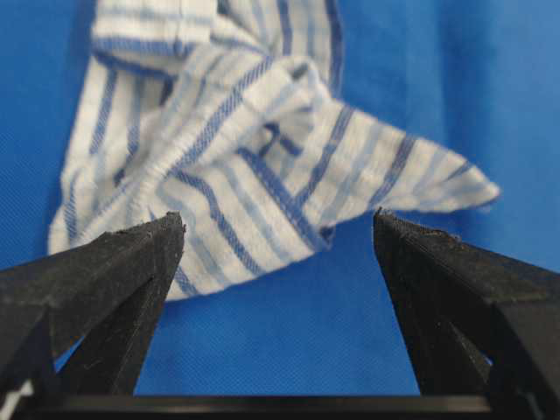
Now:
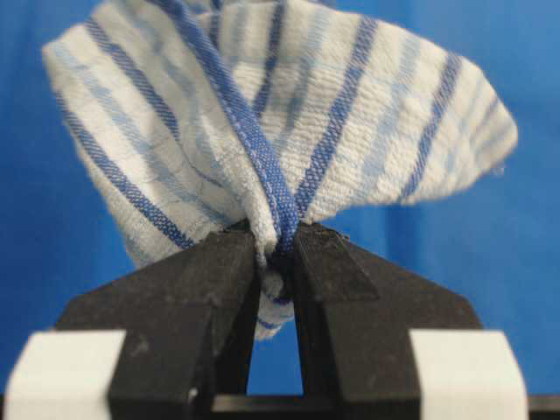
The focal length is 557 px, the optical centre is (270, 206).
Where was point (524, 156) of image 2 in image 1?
out of view
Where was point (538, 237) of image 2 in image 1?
out of view
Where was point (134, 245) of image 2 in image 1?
moved
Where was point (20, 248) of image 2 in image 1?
out of view
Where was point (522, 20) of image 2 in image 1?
out of view
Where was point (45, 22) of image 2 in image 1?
out of view
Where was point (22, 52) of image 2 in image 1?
out of view
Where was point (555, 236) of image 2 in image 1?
out of view
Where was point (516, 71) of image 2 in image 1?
out of view
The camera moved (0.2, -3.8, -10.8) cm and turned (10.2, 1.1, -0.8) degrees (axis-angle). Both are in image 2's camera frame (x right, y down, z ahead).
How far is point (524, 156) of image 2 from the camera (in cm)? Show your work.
In image 1: out of view, so can't triangulate
Depth ≈ 43.3 cm
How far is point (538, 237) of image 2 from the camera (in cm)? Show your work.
In image 1: out of view, so can't triangulate
Depth ≈ 40.6 cm
